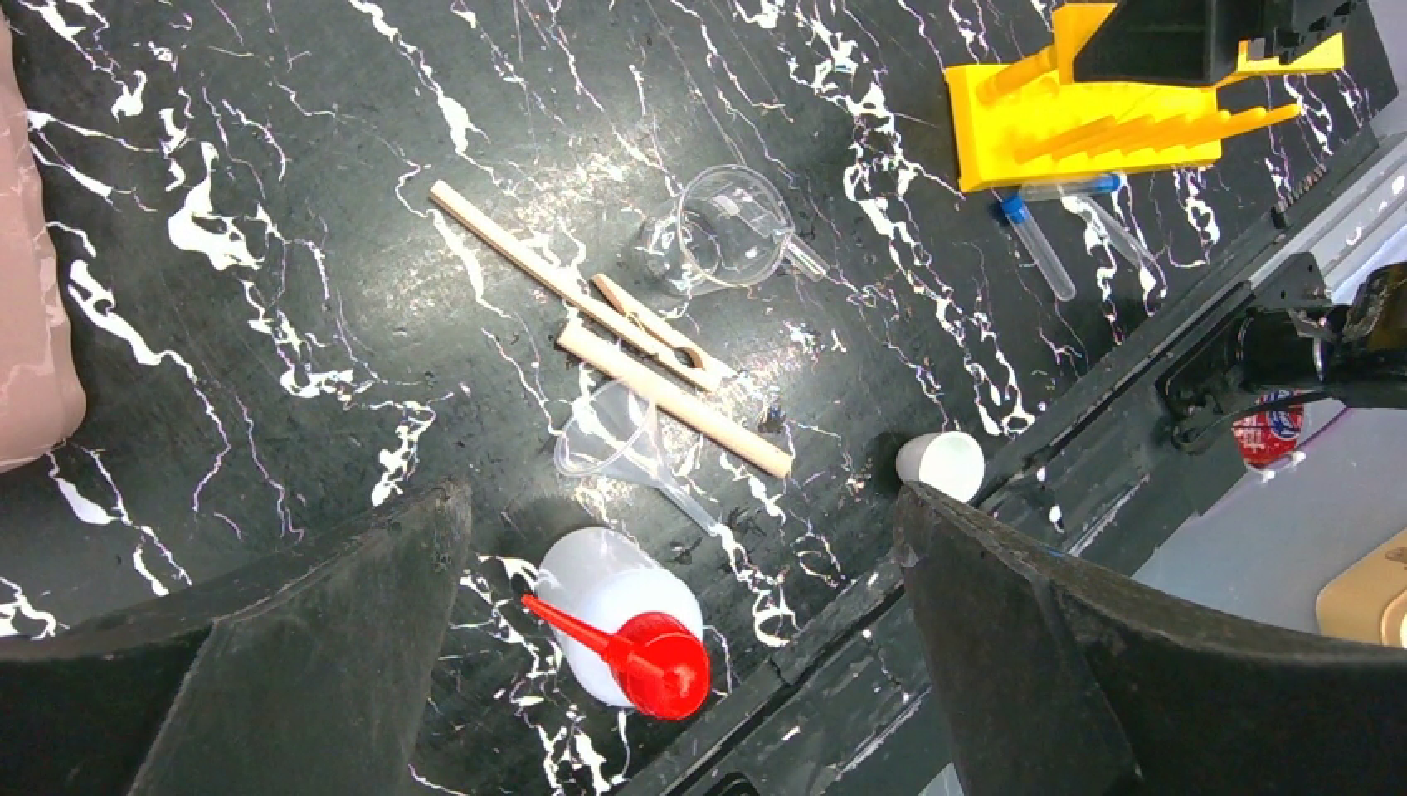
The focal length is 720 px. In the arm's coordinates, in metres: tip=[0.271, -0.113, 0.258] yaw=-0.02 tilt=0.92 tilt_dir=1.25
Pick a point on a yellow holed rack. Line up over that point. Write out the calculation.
Yellow holed rack: pixel (1047, 128)
Going straight down, the gripper lands at: (517, 431)
Offset right in the picture ≈ 0.316 m
Offset up in the picture ≈ 0.186 m
Picture right, in the arm's axes = (cos(yaw), sin(yaw)) = (cos(-0.02), sin(-0.02)) = (1.000, -0.020)
Picture up, in the arm's axes = (-sin(yaw), cos(yaw)) = (0.020, 1.000)
Move = offset right × picture right + offset up × picture up = 0.316 × (1.000, -0.020) + 0.186 × (0.020, 1.000) = (0.320, 0.180) m
Target = tip + move = (0.271, -0.113) + (0.320, 0.180) = (0.591, 0.067) m
Length of the move = √(0.320² + 0.180²) = 0.367 m
Lined up already (within 0.02 m)? 0.367 ≥ 0.02, so no
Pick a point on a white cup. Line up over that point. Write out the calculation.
White cup: pixel (939, 463)
Going straight down, the gripper lands at: (517, 431)
Offset right in the picture ≈ 0.238 m
Offset up in the picture ≈ -0.020 m
Picture right, in the arm's axes = (cos(yaw), sin(yaw)) = (cos(-0.02), sin(-0.02)) = (1.000, -0.020)
Picture up, in the arm's axes = (-sin(yaw), cos(yaw)) = (0.020, 1.000)
Move = offset right × picture right + offset up × picture up = 0.238 × (1.000, -0.020) + (-0.020) × (0.020, 1.000) = (0.238, -0.025) m
Target = tip + move = (0.271, -0.113) + (0.238, -0.025) = (0.509, -0.138) m
Length of the move = √(0.238² + (-0.025)²) = 0.239 m
Lined up already (within 0.02 m)? 0.239 ≥ 0.02, so no
